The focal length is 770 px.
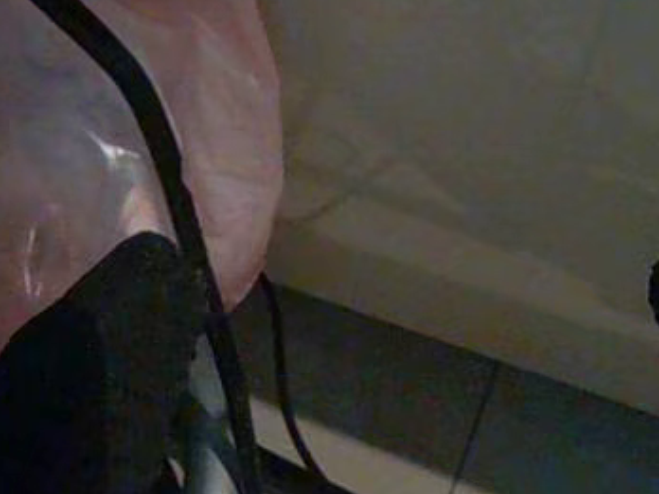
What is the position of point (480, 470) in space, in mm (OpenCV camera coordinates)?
(120, 179, 607)

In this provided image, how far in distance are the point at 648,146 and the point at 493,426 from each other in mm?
353

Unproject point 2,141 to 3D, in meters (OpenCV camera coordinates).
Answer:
(-0.072, -0.023, 0.171)

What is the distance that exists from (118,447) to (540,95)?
279mm

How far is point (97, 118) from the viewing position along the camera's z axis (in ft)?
0.591

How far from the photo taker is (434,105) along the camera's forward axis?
0.361 meters

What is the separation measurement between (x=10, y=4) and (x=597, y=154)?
0.261 meters

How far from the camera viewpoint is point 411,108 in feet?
1.223

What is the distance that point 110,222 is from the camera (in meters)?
0.193

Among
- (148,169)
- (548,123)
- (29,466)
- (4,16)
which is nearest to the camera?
(29,466)

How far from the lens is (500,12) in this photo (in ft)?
0.928

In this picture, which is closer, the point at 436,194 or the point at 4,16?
the point at 4,16

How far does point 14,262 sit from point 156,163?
1.58 inches

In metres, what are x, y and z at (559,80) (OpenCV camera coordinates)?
(0.093, -0.067, 0.303)

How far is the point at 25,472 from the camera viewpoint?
0.219ft

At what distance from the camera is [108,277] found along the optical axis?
9.2 cm

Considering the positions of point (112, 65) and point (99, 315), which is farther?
point (112, 65)

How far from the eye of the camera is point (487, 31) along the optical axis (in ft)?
0.971

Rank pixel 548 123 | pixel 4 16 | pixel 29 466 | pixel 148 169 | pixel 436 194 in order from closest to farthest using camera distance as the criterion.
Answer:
pixel 29 466 < pixel 4 16 < pixel 148 169 < pixel 548 123 < pixel 436 194

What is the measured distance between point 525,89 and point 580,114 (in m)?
0.026

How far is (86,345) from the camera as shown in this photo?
3.09 inches

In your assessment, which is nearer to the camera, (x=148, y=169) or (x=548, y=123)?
(x=148, y=169)
